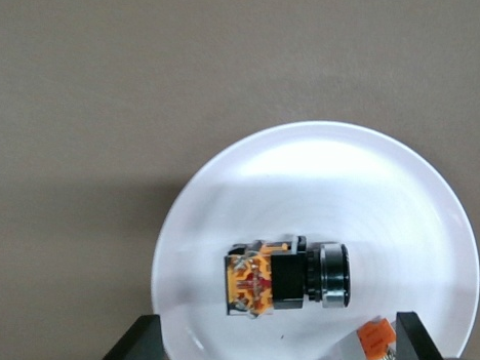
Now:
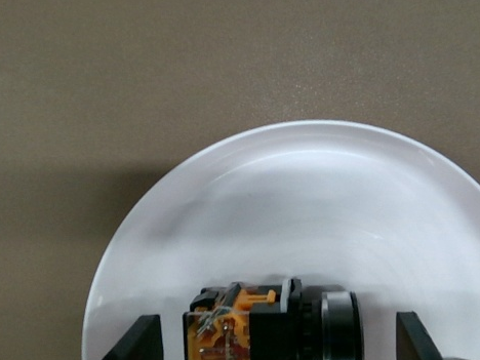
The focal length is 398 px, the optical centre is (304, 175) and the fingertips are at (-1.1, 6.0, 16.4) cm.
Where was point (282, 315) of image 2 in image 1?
[293, 257]
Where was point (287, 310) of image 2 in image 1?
[297, 253]
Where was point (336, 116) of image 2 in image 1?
[330, 118]
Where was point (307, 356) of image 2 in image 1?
[310, 285]
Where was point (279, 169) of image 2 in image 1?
[287, 158]
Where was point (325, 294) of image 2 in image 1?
[323, 245]
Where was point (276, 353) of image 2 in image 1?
[289, 284]
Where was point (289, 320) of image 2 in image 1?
[298, 261]
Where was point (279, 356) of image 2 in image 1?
[291, 286]
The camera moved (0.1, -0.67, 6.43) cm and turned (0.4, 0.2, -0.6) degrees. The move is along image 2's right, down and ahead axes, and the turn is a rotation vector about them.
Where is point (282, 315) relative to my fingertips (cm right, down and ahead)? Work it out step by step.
Match in image 1: (293, 257)
Lens distortion: small
Corrected for the turn = (293, 257) rotated by (-0.4, -0.2, 0.6) degrees = (291, 260)
Parallax in y = 260 - 315 = -55 px
Pixels from centre = 260 - 175 = 85 px
Depth = (focal length * move down - pixels from centre * move ahead) / parallax = (398 * (-0.67) - 85 * 6.43) / (-55) = (-266.66 - 546.55) / (-55) = -813.21 / (-55) = 14.8 cm
Right of the camera = (x - centre x) * depth / focal length = (282 - 304) * 14.8 / 398 = -0.8 cm
Down from the camera = (y - centre y) * depth / focal length = (315 - 175) * 14.8 / 398 = 5.2 cm
From the fingertips = (right, down, depth) - fingertips = (-0.8, 5.2, 14.8) - (-1.1, 6.0, 16.4) = (0.3, -0.8, -1.6) cm
If I closed now, would that point be between the fingertips? yes
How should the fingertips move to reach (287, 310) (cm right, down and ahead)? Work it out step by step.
Match in image 1: (297, 253)
Lens distortion: small
Corrected for the turn = (297, 253) rotated by (-0.4, -0.2, 0.6) degrees = (295, 256)
Parallax in y = 256 - 310 = -54 px
Pixels from centre = 256 - 175 = 81 px
Depth = (focal length * move down - pixels from centre * move ahead) / parallax = (398 * (-0.67) - 81 * 6.43) / (-54) = (-266.66 - 520.83) / (-54) = -787.49 / (-54) = 14.6 cm
Right of the camera = (x - centre x) * depth / focal length = (287 - 304) * 14.6 / 398 = -0.6 cm
Down from the camera = (y - centre y) * depth / focal length = (310 - 175) * 14.6 / 398 = 5.0 cm
From the fingertips = (right, down, depth) - fingertips = (-0.6, 5.0, 14.6) - (-1.1, 6.0, 16.4) = (0.5, -1.0, -1.8) cm
If I closed now, would that point be between the fingertips? maybe
